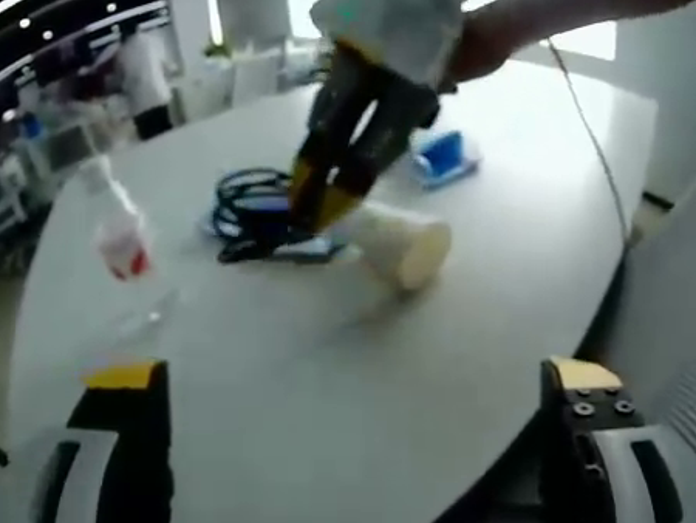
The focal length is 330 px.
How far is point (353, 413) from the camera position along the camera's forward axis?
0.222 m

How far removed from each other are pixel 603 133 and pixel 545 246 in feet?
1.809

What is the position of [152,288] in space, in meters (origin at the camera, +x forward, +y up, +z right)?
(0.343, -0.037, -0.232)

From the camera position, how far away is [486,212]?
1.291 feet

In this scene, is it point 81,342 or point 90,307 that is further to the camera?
point 90,307

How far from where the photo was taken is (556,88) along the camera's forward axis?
37.87 inches

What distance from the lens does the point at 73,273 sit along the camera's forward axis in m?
0.375

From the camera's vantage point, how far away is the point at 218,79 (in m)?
2.595

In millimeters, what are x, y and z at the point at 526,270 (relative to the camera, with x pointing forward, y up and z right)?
(308, -12, 185)

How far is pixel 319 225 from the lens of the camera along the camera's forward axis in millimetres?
225

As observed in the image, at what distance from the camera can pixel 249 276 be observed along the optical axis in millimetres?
348

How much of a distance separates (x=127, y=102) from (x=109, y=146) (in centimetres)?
64.3

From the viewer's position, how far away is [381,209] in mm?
324

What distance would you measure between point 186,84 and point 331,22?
3.130m

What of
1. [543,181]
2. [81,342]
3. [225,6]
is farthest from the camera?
[225,6]

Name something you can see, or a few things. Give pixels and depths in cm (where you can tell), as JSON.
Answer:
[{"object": "red label", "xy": [122, 245], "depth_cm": 24.2}, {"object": "coiled black cable", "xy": [249, 209]}, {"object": "round white counter", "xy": [308, 375], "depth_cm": 25.1}]

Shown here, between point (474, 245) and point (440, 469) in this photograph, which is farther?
point (474, 245)

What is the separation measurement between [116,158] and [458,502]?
3.596 ft
